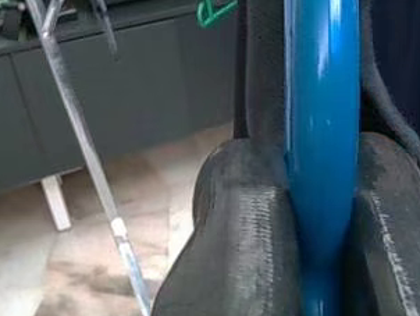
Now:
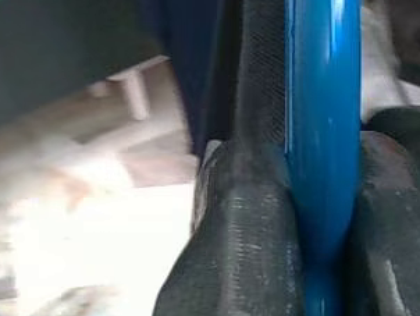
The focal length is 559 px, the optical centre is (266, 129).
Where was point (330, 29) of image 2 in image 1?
moved
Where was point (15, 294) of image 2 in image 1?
hidden
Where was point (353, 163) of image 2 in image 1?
on the gripper
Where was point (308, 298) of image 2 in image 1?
on the gripper
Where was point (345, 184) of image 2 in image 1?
on the gripper
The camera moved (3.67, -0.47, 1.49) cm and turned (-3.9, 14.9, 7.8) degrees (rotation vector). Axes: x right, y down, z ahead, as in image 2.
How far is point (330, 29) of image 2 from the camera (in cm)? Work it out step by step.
In image 1: it moved, so can't triangulate
Estimated depth ≈ 7.3 cm
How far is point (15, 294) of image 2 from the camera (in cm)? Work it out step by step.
In image 1: hidden, so can't triangulate
Estimated depth ≈ 113.3 cm
